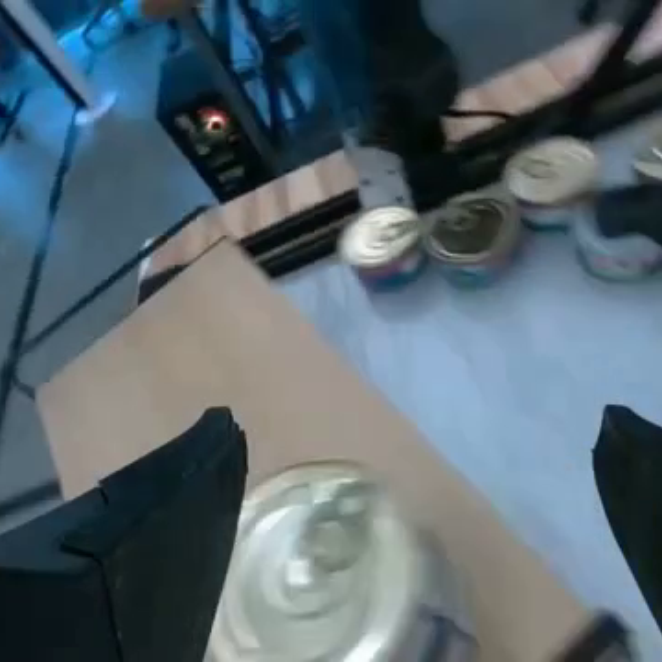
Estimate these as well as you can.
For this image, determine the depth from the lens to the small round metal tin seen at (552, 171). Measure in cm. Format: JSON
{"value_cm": 52}
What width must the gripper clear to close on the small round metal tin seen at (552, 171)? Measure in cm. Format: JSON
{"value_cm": 8}
